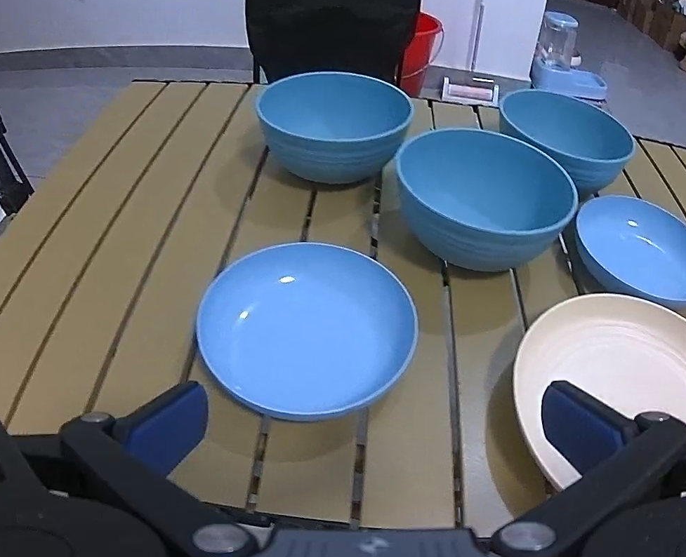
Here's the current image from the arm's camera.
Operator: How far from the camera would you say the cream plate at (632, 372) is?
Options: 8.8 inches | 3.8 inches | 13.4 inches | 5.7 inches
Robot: 13.4 inches
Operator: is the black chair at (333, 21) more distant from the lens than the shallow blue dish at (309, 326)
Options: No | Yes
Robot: Yes
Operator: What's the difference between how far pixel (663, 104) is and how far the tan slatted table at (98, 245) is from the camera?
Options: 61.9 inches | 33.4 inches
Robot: 61.9 inches
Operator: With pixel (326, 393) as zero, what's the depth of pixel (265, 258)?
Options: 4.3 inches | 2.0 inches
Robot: 2.0 inches
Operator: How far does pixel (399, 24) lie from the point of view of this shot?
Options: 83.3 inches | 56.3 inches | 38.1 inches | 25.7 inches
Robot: 38.1 inches
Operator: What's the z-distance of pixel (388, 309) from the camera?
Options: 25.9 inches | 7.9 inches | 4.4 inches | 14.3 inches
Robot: 14.3 inches
